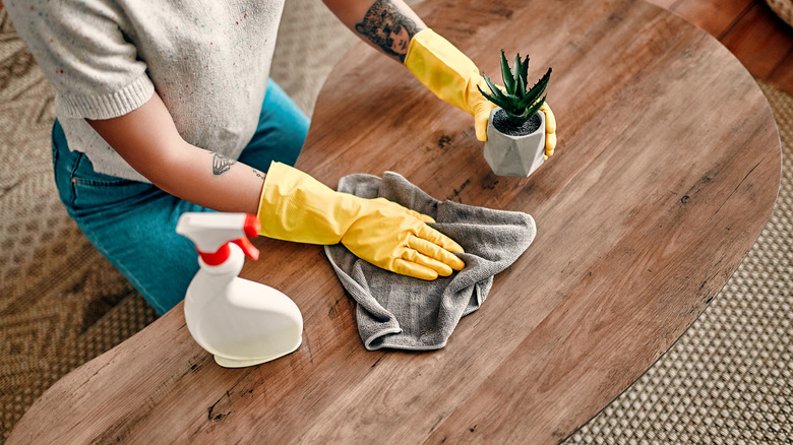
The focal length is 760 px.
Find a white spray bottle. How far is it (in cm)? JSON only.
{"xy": [235, 298], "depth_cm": 98.2}
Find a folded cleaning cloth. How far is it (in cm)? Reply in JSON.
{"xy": [419, 298], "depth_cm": 114.2}
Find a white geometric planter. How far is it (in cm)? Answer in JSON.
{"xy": [514, 149], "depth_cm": 117.3}
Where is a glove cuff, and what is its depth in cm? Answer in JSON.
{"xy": [303, 207], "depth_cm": 118.2}
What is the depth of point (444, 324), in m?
1.085
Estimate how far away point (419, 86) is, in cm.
139.8
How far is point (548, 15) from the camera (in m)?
1.446
